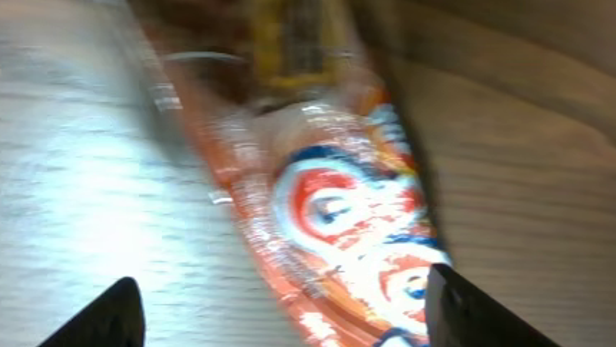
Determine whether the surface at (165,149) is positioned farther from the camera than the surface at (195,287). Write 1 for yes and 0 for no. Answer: 0
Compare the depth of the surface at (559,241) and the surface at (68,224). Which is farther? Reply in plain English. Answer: Between the surface at (559,241) and the surface at (68,224), the object deeper in the scene is the surface at (559,241).
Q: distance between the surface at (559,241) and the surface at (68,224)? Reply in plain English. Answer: Taking depth into account, the surface at (559,241) and the surface at (68,224) are 154 mm apart.
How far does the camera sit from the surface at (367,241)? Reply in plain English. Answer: The estimated depth of the surface at (367,241) from the camera is 123 mm.
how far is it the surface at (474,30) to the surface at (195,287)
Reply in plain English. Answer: Measured in 3D, the distance from the surface at (474,30) to the surface at (195,287) is 107 mm.
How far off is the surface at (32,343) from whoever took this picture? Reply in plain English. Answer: Relative to the camera, the surface at (32,343) sits at a depth of 137 mm.
